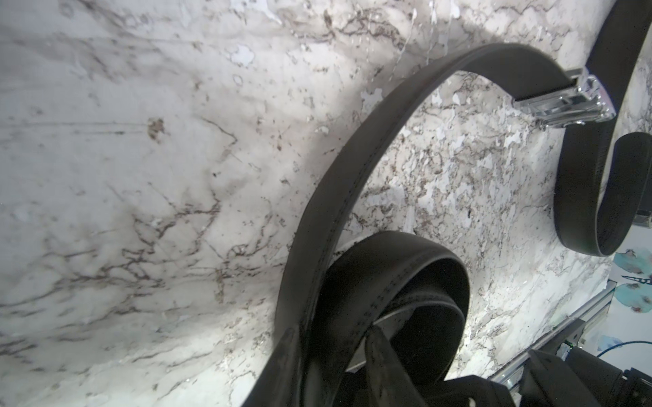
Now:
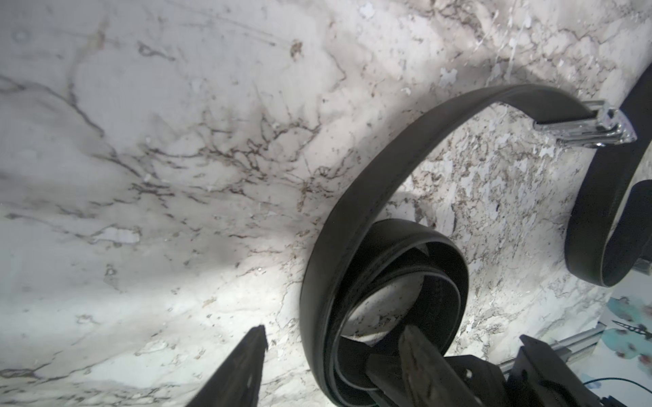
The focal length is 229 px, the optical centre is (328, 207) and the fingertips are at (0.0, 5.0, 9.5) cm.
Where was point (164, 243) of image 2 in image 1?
[42, 401]
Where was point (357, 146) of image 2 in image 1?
[276, 209]
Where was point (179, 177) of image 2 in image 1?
[37, 324]
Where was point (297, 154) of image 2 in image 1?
[197, 243]
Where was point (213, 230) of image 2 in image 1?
[108, 363]
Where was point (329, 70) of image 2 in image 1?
[212, 138]
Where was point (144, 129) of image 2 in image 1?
out of view
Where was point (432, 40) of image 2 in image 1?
[340, 65]
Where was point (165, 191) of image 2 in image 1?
[21, 345]
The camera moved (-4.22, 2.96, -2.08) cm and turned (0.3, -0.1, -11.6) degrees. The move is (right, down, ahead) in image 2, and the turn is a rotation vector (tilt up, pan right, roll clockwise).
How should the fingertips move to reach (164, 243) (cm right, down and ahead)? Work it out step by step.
Same point in image 1: (42, 401)
Lens distortion: small
Without the rotation = (42, 401) rotated by (-0.3, 0.1, 11.6) degrees = (9, 341)
Disparity in x = 9 − 164 = -155 px
Pixels from centre = 9 − 328 = -319 px
Depth = (focal length × move right − pixels from centre × move ahead) ÷ disparity = (229 × (-4.22) − (-319) × (-2.08)) ÷ (-155) = (-966.38 − 663.52) ÷ (-155) = -1629.9 ÷ (-155) = 10.5 cm
Right of the camera ≈ -7.6 cm
Down from the camera ≈ 1.5 cm
Offset = (right, down, depth) − fingertips = (-7.6, 1.5, 10.5) − (0.0, 5.0, 9.5) = (-7.6, -3.5, 1.0) cm
If I closed now, would that point be between the fingertips? no
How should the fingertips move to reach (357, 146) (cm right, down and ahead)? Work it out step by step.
Same point in image 1: (276, 209)
Lens distortion: small
Without the rotation = (276, 209) rotated by (-0.3, 0.1, 11.6) degrees = (277, 200)
Disparity in x = 277 − 357 = -80 px
Pixels from centre = 277 − 328 = -51 px
Depth = (focal length × move right − pixels from centre × move ahead) ÷ disparity = (229 × (-4.22) − (-51) × (-2.08)) ÷ (-80) = (-966.38 − 106.08) ÷ (-80) = -1072.46 ÷ (-80) = 13.4 cm
Right of the camera ≈ 1.7 cm
Down from the camera ≈ -3.3 cm
Offset = (right, down, depth) − fingertips = (1.7, -3.3, 13.4) − (0.0, 5.0, 9.5) = (1.7, -8.3, 3.9) cm
If I closed now, would that point be between the fingertips? no
